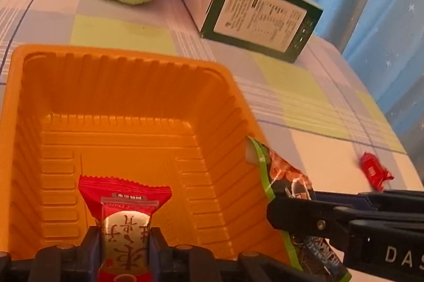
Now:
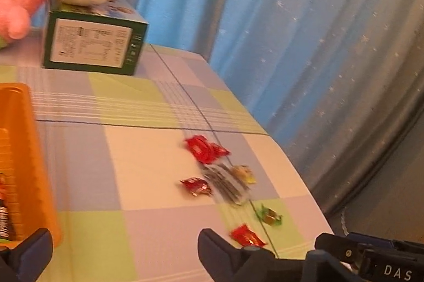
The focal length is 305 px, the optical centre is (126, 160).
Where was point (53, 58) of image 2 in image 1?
[216, 28]
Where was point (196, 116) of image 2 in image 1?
[357, 126]
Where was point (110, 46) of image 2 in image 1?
[281, 26]
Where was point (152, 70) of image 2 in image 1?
[306, 59]
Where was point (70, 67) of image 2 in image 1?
[232, 42]
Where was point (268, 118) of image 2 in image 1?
hidden
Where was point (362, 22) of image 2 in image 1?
out of view
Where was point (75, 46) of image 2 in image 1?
[244, 19]
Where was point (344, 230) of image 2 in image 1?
hidden
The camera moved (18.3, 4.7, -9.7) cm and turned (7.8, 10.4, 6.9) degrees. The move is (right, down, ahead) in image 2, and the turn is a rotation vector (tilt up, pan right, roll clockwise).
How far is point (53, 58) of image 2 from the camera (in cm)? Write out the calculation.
Match in image 1: (216, 28)
Lens distortion: too large to triangulate
Depth by eye ≈ 57.7 cm
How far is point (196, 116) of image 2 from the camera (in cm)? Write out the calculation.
Match in image 1: (357, 126)
Lens distortion: too large to triangulate
Depth by eye ≈ 60.0 cm
